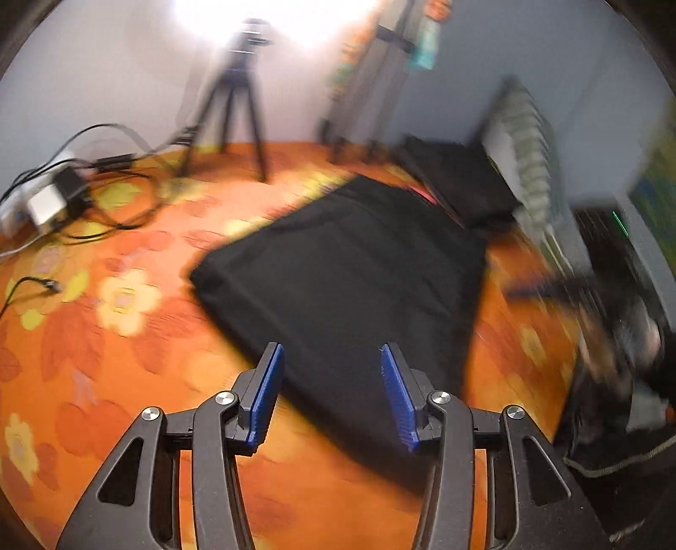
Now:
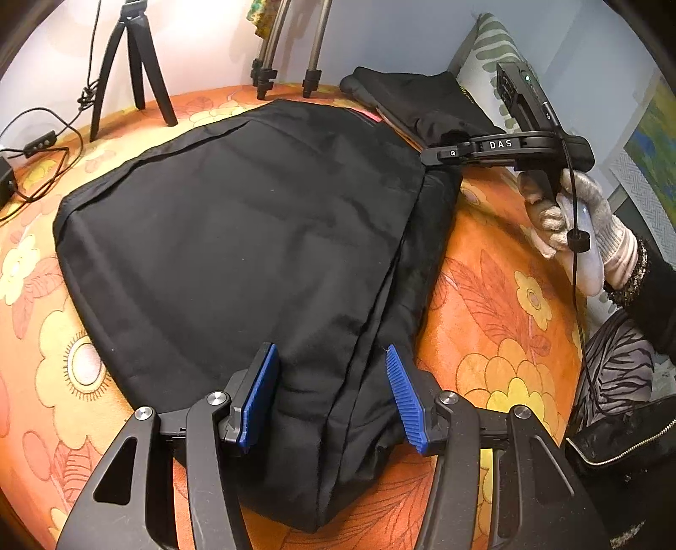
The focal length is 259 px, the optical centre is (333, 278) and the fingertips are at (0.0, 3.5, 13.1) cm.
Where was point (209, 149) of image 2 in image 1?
[326, 227]
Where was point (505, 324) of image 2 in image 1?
[512, 366]
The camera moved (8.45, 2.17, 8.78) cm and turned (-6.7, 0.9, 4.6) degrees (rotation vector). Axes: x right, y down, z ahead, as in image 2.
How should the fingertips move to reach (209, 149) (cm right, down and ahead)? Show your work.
Match in image 1: (326, 227)
Lens distortion: too large to triangulate
Depth ≈ 17.5 cm
Right of the camera ≈ -10.1 cm
Down from the camera ≈ -10.5 cm
Offset = (right, down, depth) − fingertips = (-10.1, -10.5, 17.5) − (0.0, 3.5, 13.1) = (-10.1, -14.0, 4.4) cm
Between the fingers? no
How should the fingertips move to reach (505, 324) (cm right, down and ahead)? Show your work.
Match in image 1: (512, 366)
Lens distortion: too large to triangulate
Depth ≈ 18.7 cm
Right of the camera ≈ 14.9 cm
Down from the camera ≈ 4.0 cm
Offset = (right, down, depth) − fingertips = (14.9, 4.0, 18.7) − (0.0, 3.5, 13.1) = (14.9, 0.5, 5.6) cm
Between the fingers? no
